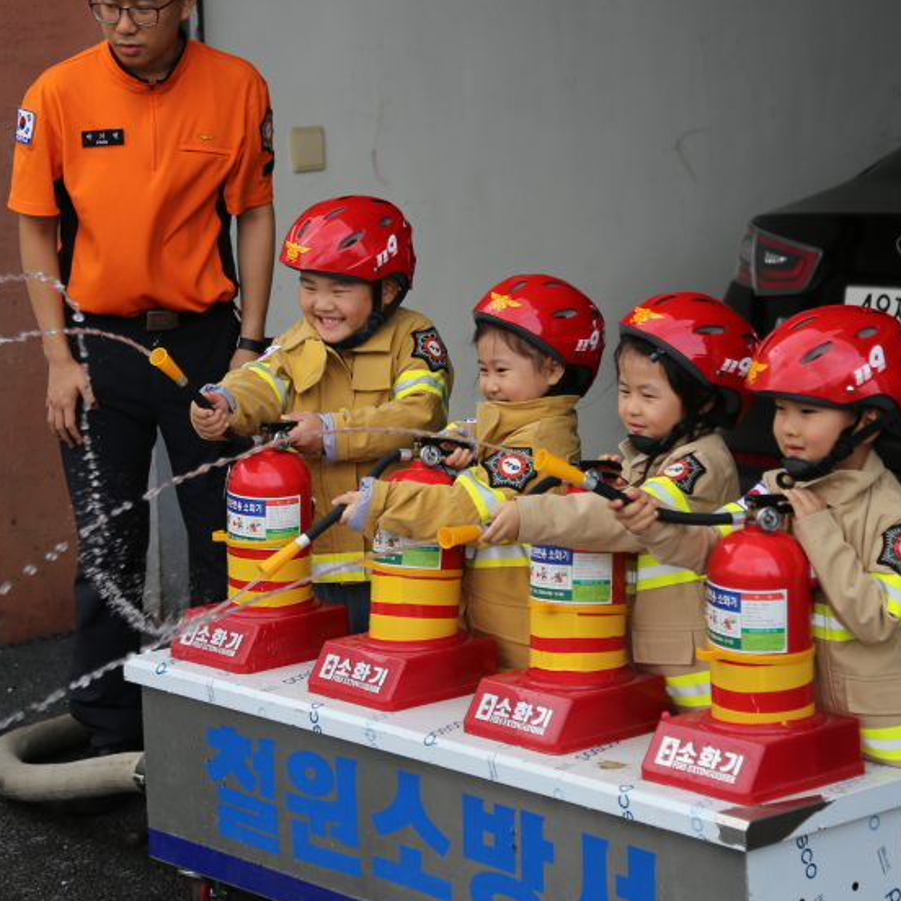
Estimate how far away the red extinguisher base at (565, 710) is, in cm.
310.9
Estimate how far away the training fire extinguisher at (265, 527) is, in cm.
366.2
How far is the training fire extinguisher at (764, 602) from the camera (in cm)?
287.5
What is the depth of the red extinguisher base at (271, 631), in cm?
365.6
